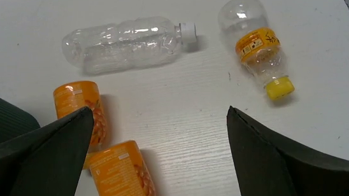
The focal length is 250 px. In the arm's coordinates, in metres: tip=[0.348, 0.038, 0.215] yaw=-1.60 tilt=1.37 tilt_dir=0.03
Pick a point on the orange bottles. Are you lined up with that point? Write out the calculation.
Orange bottles: pixel (122, 185)
Spot straight below the gripper: (206, 167)
Gap right in the picture ≈ -0.085 m
Gap up in the picture ≈ -0.026 m
Picture right, in the arm's axes = (cos(yaw), sin(yaw)) = (cos(-1.60), sin(-1.60)) = (-0.029, -1.000)
Picture up, in the arm's axes = (-sin(yaw), cos(yaw)) = (1.000, -0.029)
Move = gap right × picture right + gap up × picture up = -0.085 × (-0.029, -1.000) + (-0.026) × (1.000, -0.029) = (-0.024, 0.086) m
New position = tip + move = (0.348, 0.038) + (-0.024, 0.086) = (0.324, 0.124) m
Distance to move = √((-0.024)² + 0.086²) = 0.089 m
Lined up (within 0.02 m)? 0.089 ≥ 0.02, so no
